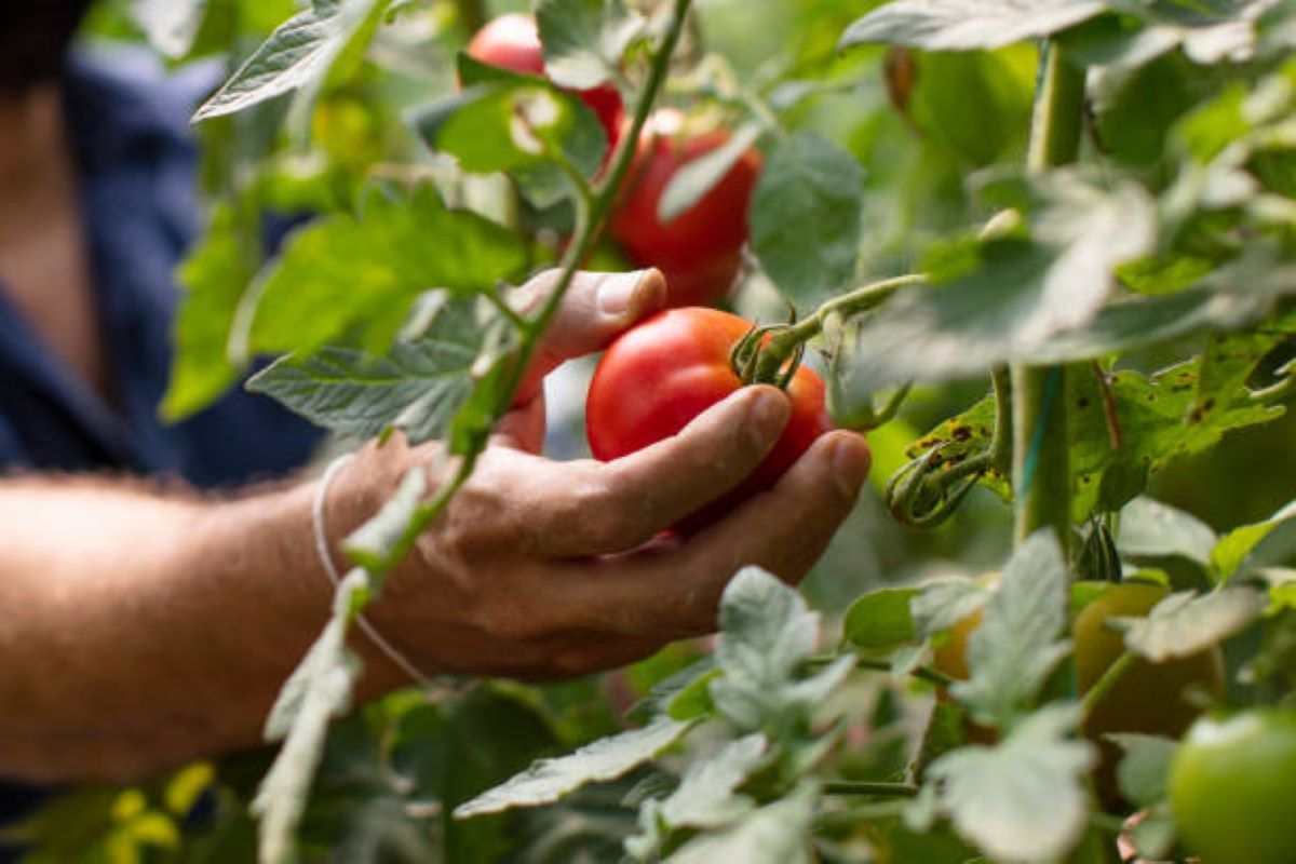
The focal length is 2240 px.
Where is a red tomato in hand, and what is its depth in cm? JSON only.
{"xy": [685, 390], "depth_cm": 68.6}
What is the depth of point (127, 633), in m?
1.018
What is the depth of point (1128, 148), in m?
0.616
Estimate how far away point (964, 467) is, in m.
0.648
